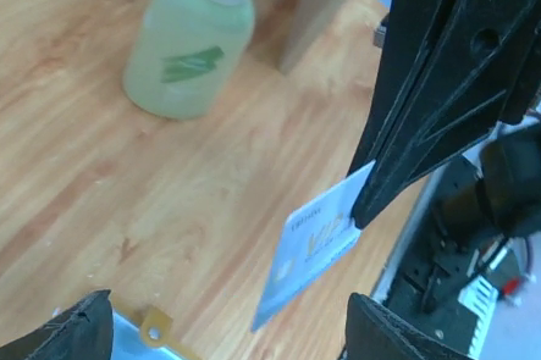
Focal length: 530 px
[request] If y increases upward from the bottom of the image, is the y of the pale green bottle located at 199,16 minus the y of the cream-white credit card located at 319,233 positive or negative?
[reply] positive
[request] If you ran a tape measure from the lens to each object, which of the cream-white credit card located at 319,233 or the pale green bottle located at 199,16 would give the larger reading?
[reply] the pale green bottle
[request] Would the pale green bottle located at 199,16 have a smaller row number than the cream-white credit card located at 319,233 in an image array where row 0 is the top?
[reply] yes
